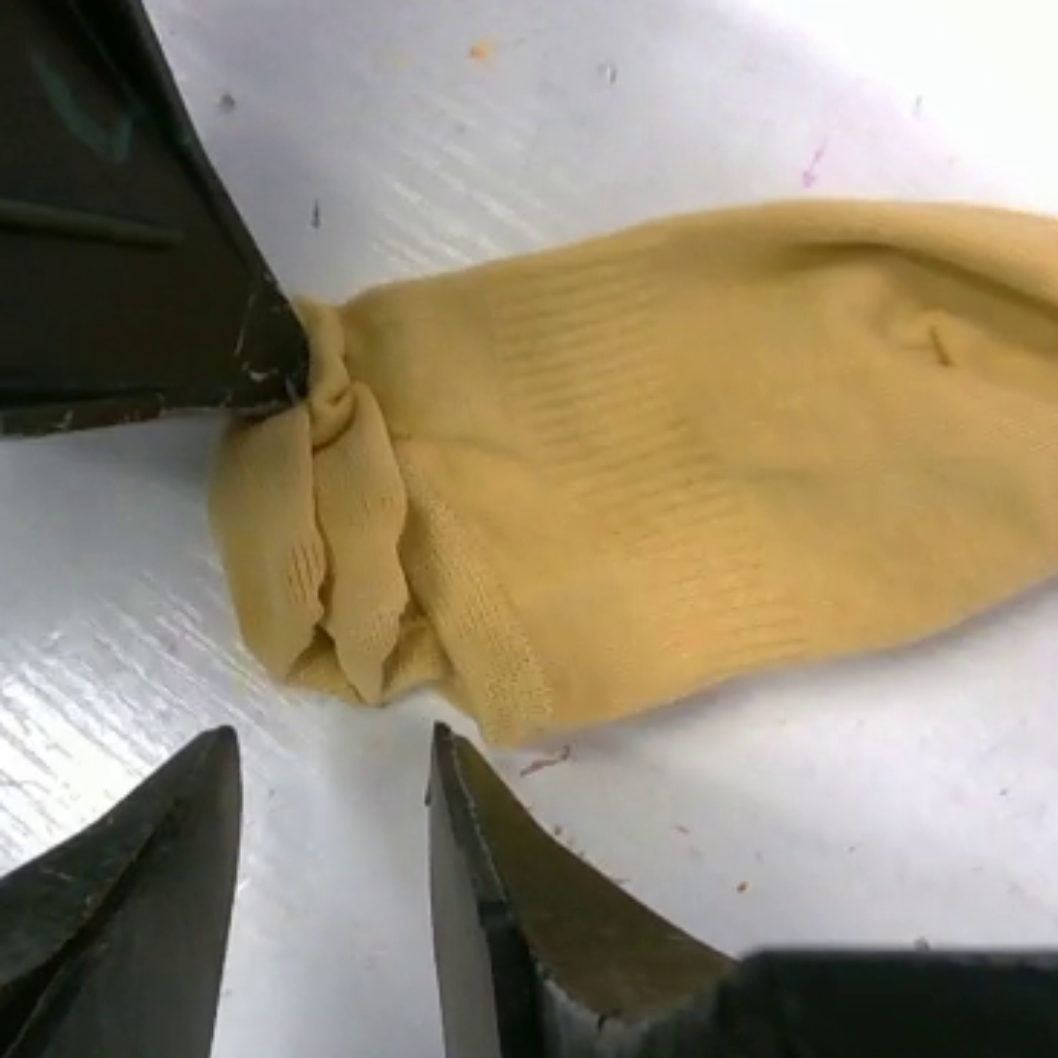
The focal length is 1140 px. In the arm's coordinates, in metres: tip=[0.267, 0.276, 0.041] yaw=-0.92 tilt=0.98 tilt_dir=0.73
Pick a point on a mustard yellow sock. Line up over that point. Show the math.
Mustard yellow sock: pixel (582, 484)
Spot straight below the gripper: (364, 757)
Offset right in the picture ≈ 0.034 m
Offset up in the picture ≈ 0.041 m
Picture right, in the arm's axes = (cos(yaw), sin(yaw)) = (cos(-0.92), sin(-0.92)) = (0.606, -0.796)
Picture up, in the arm's axes = (-sin(yaw), cos(yaw)) = (0.796, 0.606)
Move = offset right × picture right + offset up × picture up = 0.034 × (0.606, -0.796) + 0.041 × (0.796, 0.606) = (0.053, -0.002) m
Goal = tip + move = (0.267, 0.276) + (0.053, -0.002) = (0.320, 0.274) m
Distance to move = √(0.053² + (-0.002)²) = 0.053 m
Lined up before the move (within 0.02 m)? 0.053 ≥ 0.02, so no
